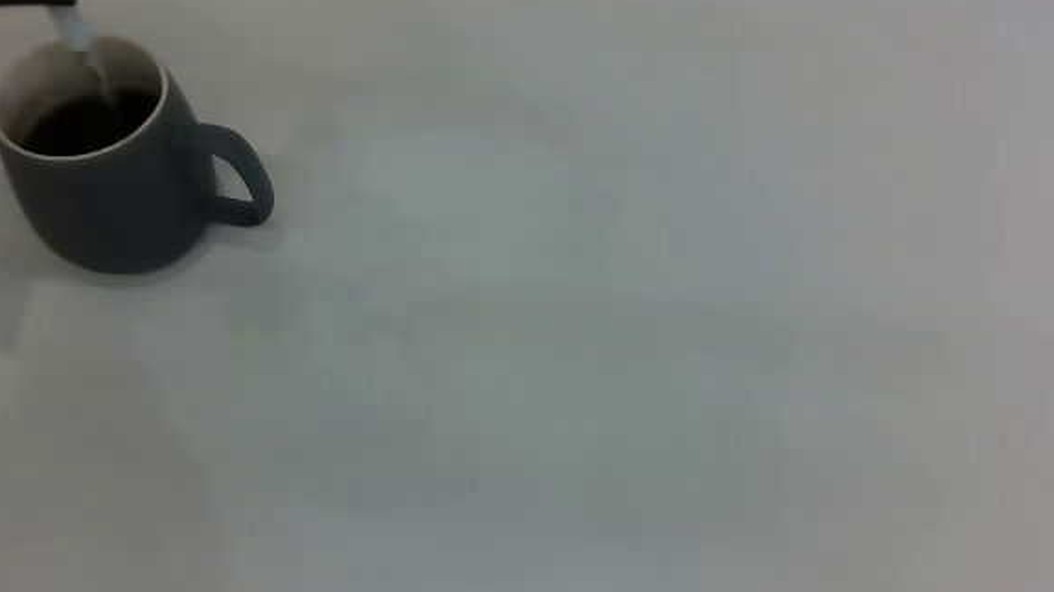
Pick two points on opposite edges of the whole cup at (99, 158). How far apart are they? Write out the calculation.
Actual size ≈ 9.6 cm
Edges: (16, 196), (194, 116)
Apparent size = √((194 - 16)² + (196 - 116)²) = 195 px
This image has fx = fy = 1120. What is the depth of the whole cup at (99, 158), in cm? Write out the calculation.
Distance from the camera = focal length × actual size / apparent size = 1120 × 9.6 / 195 = 55.1 cm
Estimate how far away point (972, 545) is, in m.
0.508
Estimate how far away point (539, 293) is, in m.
0.579
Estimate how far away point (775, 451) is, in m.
0.533
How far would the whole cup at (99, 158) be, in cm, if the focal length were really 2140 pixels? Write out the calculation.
Distance from the camera = focal length × actual size / apparent size = 2140 × 9.6 / 195 = 105.4 cm
